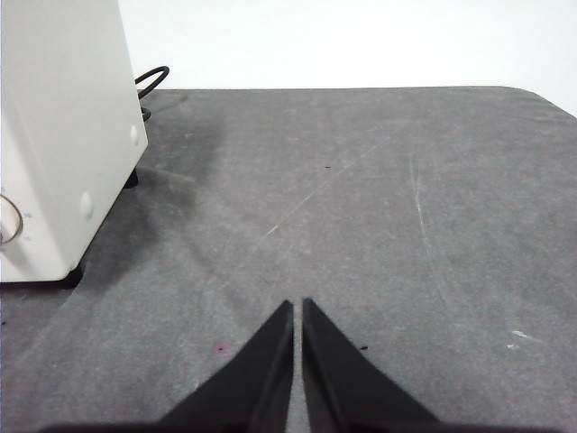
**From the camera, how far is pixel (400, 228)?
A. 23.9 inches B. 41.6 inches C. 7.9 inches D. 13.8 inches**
D. 13.8 inches

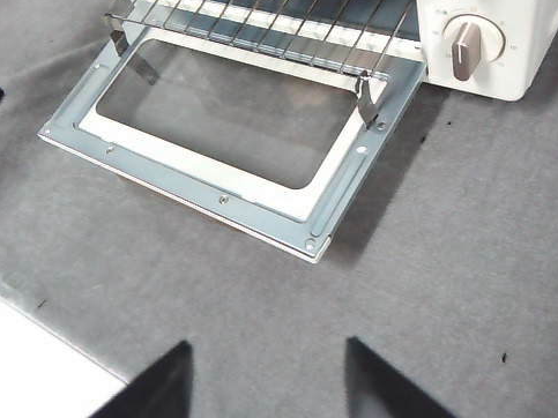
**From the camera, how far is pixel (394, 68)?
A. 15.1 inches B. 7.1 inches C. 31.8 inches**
A. 15.1 inches

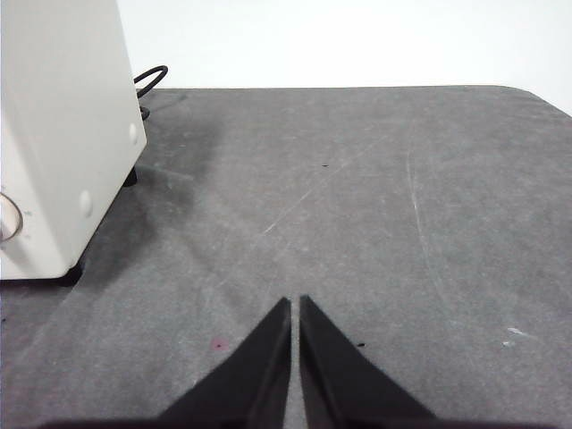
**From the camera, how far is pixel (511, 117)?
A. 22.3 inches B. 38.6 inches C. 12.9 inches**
A. 22.3 inches

